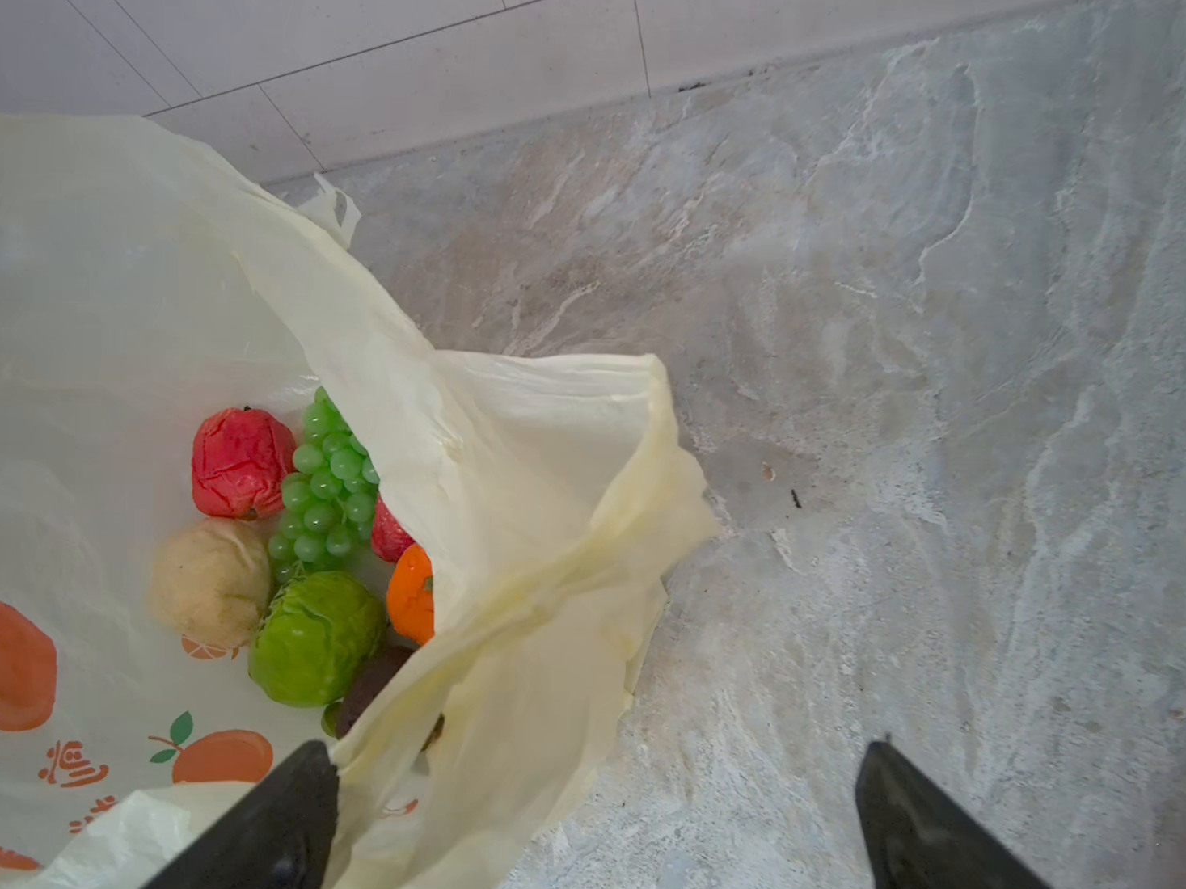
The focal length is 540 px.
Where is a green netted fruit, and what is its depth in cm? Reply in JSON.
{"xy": [324, 625], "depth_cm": 30.5}
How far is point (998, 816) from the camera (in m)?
0.248
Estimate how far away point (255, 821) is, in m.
0.075
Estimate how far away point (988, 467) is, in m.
0.297
